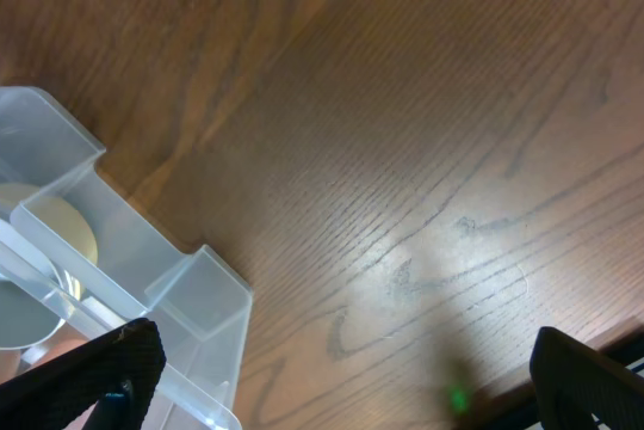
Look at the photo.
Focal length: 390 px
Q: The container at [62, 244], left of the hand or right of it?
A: left
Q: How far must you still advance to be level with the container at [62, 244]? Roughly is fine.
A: 0.11 m
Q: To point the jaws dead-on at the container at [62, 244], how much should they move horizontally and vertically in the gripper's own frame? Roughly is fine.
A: 0.16 m to the left / 0.03 m down
